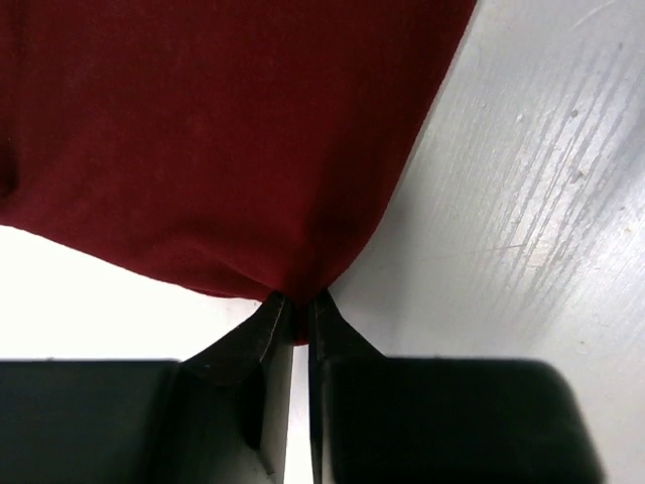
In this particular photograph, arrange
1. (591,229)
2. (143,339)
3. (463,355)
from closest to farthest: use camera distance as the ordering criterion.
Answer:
(591,229) → (463,355) → (143,339)

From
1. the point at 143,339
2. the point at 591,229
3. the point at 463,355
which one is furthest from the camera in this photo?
the point at 143,339

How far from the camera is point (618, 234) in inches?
4.55

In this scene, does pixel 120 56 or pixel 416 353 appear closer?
pixel 120 56

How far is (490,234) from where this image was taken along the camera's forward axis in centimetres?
12.6

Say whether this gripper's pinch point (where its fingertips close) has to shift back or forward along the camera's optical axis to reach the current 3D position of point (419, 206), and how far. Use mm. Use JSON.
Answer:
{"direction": "back", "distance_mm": 19}

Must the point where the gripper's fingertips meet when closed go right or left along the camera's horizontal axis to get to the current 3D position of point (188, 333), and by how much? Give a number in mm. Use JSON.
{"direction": "left", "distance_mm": 54}

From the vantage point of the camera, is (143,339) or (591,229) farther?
(143,339)

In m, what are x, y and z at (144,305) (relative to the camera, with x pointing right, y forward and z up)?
(-0.081, 0.183, -0.026)

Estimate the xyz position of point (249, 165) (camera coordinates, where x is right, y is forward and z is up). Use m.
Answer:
(-0.023, 0.134, 0.028)

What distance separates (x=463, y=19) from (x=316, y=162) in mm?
57

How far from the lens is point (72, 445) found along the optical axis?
0.03 m

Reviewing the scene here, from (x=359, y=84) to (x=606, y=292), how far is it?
10.0 cm

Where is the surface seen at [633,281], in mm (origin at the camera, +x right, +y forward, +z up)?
(96, 118, -10)

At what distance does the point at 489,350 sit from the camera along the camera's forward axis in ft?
0.46

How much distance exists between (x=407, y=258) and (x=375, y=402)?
10.7 centimetres

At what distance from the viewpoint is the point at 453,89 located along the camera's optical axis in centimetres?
11.6

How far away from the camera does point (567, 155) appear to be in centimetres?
11.3

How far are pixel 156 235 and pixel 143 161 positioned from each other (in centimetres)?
2.8

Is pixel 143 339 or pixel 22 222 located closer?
pixel 22 222

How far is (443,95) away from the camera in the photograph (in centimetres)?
11.7

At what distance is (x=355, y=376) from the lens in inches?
1.49

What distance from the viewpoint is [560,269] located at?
0.12 m

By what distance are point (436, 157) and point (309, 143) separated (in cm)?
4.1

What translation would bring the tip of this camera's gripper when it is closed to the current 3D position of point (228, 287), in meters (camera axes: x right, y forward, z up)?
(-0.029, 0.004, 0.002)

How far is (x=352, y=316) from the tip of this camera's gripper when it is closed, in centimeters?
2.1

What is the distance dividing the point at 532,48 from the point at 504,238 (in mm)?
55
